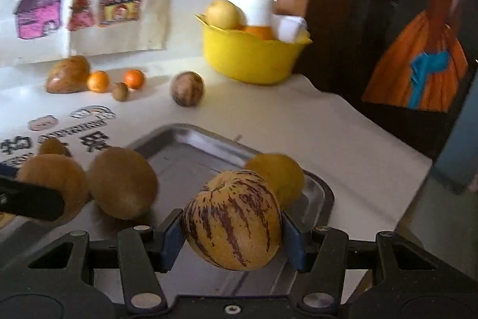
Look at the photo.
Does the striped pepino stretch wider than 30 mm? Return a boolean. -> True
